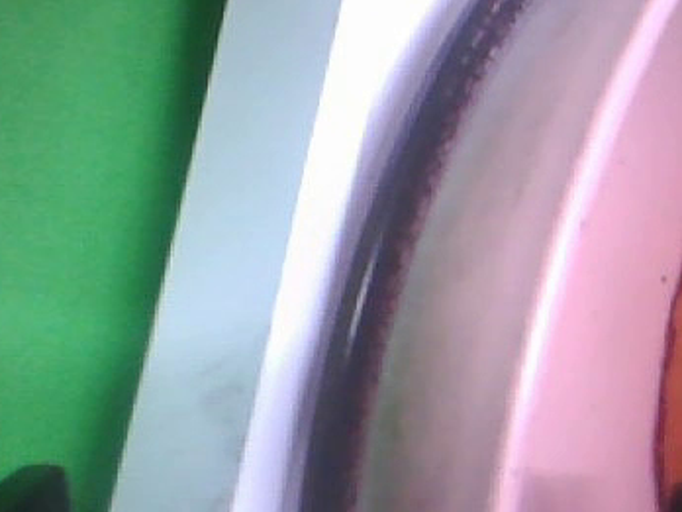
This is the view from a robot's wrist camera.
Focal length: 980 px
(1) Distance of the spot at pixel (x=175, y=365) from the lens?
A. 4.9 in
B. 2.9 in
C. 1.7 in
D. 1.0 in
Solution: A. 4.9 in
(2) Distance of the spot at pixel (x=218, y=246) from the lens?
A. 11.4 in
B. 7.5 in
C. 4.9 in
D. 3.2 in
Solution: C. 4.9 in
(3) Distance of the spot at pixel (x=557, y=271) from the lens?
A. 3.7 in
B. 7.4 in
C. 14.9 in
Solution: A. 3.7 in
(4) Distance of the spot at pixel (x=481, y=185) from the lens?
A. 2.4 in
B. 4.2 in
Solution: B. 4.2 in
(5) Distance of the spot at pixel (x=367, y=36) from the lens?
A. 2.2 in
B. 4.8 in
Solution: B. 4.8 in
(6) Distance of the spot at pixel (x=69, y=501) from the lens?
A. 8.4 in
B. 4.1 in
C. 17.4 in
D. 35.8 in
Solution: B. 4.1 in
